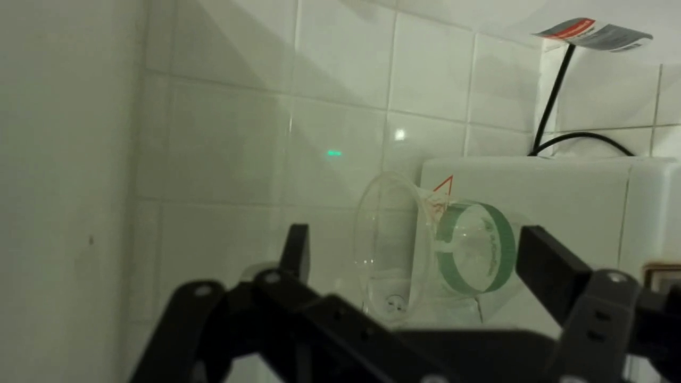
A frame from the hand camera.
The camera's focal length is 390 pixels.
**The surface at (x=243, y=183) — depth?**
Roughly 0.374 meters.

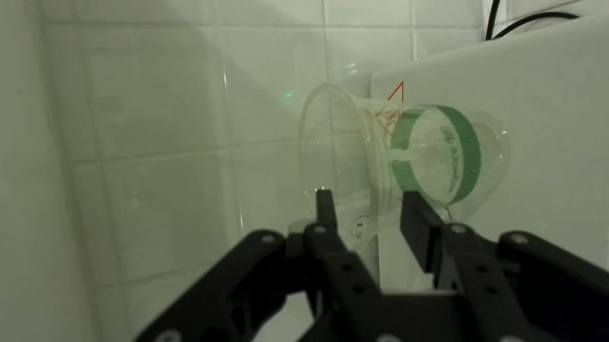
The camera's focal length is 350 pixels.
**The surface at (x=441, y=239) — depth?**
Roughly 0.122 meters.

